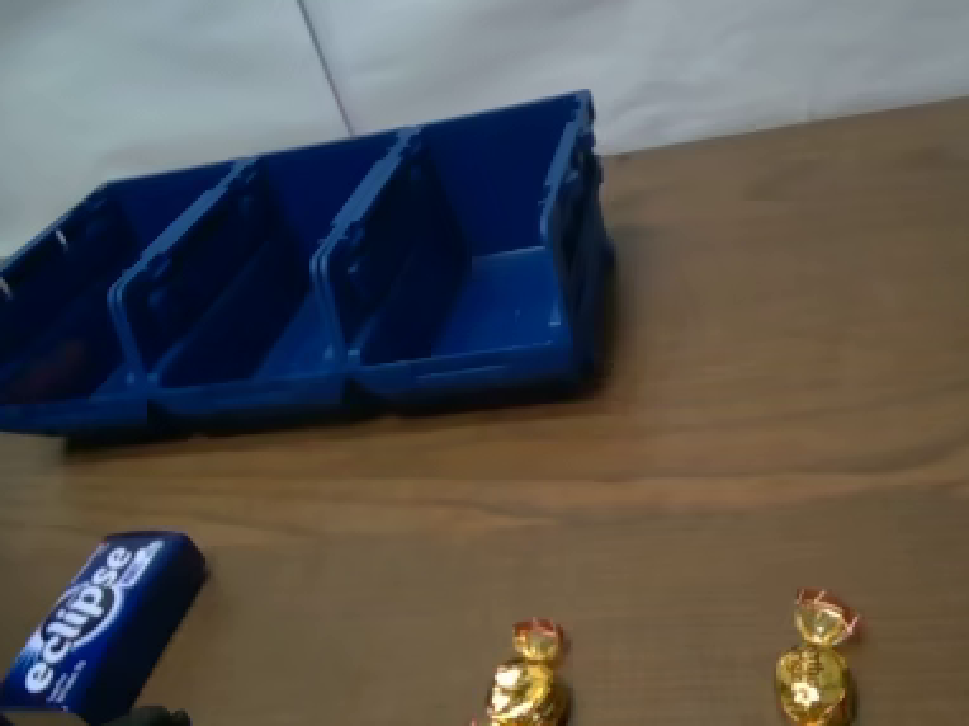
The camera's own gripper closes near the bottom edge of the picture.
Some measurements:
What distance is the gold candy at (528, 696) from the robot's fingertips (centimeters)? Round it.
15 cm.
Robot self-check: advance 27 cm in gripper direction; still short of the blue box at (95, 646)?
No.
Where does the blue tray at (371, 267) sit, left or right, with respect to the gripper?
Left.
Does the blue box at (95, 646) appear on the left or right relative to the tool tip?
Left.
Tell me how much farther the gripper must advance to line up with the blue tray. Report lengths in centimeters. Round it.
29 cm.
